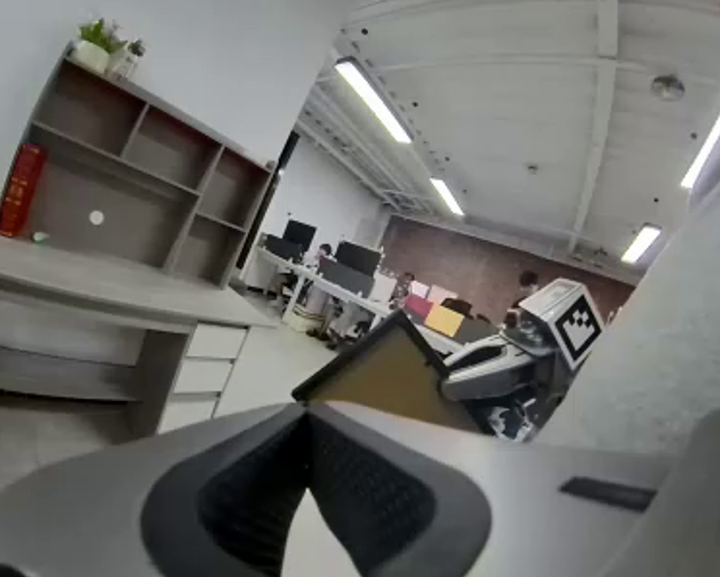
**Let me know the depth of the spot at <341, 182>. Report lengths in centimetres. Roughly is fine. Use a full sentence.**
From the viewpoint of this photo, the spot at <341, 182> is 482 cm away.

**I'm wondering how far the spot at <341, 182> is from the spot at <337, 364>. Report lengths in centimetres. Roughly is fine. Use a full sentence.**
The distance of the spot at <337, 364> from the spot at <341, 182> is about 489 cm.

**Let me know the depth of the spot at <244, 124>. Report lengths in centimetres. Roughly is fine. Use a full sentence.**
From where the picture was taken, the spot at <244, 124> is about 108 cm away.

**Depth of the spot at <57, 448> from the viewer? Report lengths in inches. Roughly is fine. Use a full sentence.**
From where the picture was taken, the spot at <57, 448> is about 24 in away.

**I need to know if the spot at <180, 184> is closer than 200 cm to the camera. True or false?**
true

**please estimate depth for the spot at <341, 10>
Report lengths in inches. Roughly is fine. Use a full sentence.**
Looking through the camera, the spot at <341, 10> is about 47 in away.

